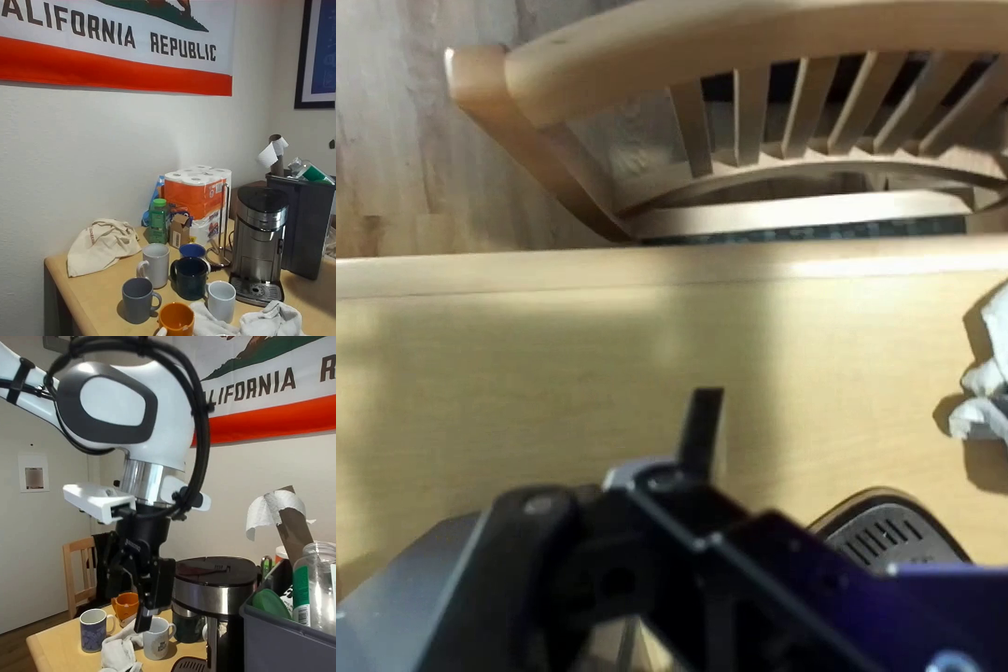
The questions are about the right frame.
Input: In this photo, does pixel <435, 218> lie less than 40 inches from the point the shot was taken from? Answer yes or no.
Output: No.
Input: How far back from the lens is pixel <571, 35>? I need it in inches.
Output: I'd say 14.8 inches.
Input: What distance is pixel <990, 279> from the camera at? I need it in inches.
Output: About 18.3 inches.
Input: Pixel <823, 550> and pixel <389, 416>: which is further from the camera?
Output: That would be pixel <389, 416>.
